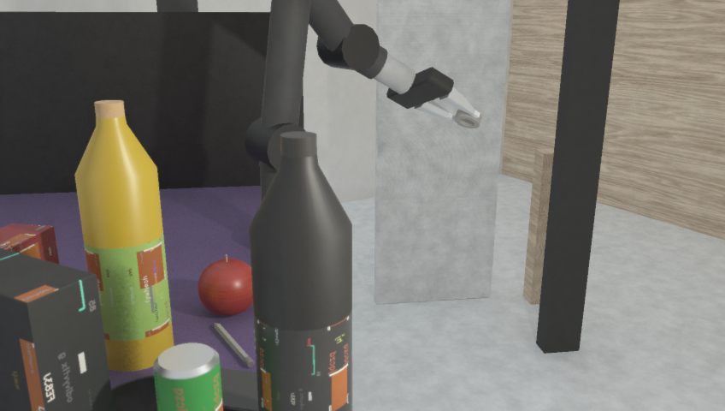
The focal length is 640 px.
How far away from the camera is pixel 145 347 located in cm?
75.2

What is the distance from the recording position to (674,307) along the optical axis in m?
2.50

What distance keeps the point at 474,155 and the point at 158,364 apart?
6.534 ft

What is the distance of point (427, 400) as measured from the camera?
1.91 metres

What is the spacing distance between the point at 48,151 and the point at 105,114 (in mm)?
873

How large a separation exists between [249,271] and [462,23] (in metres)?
1.63

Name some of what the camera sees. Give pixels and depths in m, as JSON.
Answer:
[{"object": "bottle", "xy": [125, 241], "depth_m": 0.708}, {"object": "pencil", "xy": [234, 346], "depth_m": 0.792}]

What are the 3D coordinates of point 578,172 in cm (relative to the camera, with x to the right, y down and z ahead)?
(67.3, -10.3, 198.6)

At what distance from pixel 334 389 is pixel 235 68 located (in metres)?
1.05

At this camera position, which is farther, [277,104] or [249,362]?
[277,104]

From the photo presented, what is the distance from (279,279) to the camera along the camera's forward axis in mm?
516

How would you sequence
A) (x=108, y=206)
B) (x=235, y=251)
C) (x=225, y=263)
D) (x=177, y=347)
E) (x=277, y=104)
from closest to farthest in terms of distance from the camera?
(x=177, y=347) < (x=108, y=206) < (x=225, y=263) < (x=277, y=104) < (x=235, y=251)

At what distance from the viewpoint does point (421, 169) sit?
7.811 ft

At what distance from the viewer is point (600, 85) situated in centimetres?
191.2

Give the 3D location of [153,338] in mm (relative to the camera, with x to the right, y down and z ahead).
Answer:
(-248, 158, 756)

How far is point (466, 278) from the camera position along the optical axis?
2542 mm

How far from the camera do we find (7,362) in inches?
19.57

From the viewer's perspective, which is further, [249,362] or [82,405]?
[249,362]
